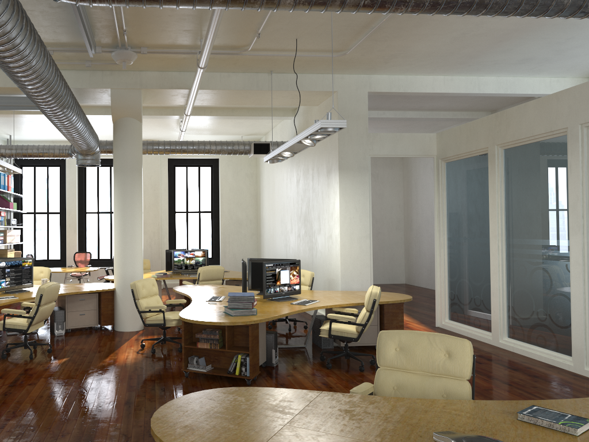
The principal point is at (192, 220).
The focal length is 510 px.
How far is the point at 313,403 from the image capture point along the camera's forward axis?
2.94 m

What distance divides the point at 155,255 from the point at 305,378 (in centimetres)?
964

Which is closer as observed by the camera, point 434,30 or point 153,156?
point 434,30

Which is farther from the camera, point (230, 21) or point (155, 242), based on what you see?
point (155, 242)

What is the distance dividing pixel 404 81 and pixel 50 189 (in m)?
15.6

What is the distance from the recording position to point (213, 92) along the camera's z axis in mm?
8887

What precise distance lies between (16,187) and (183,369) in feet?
36.2

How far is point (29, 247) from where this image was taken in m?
20.7

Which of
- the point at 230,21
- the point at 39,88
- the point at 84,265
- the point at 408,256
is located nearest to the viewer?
the point at 39,88

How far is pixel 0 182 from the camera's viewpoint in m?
13.1

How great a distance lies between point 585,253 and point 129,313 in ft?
21.3

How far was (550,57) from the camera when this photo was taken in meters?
8.14

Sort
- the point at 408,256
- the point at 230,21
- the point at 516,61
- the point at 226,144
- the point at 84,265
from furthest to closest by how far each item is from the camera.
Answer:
the point at 408,256 > the point at 84,265 > the point at 226,144 > the point at 516,61 > the point at 230,21

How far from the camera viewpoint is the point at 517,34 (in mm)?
7131

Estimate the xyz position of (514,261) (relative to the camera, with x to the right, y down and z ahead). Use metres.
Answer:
(4.55, 0.57, 7.20)

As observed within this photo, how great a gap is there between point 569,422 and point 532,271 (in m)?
5.15

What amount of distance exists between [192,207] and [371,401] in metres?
20.7

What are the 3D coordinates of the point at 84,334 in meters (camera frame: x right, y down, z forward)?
(-1.82, 1.91, 8.59)

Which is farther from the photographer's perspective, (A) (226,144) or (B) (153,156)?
(B) (153,156)

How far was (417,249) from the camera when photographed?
50.2ft

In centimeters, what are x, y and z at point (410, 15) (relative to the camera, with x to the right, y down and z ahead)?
(277, -260, 648)

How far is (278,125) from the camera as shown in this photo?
42.8ft

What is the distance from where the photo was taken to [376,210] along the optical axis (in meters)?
16.0
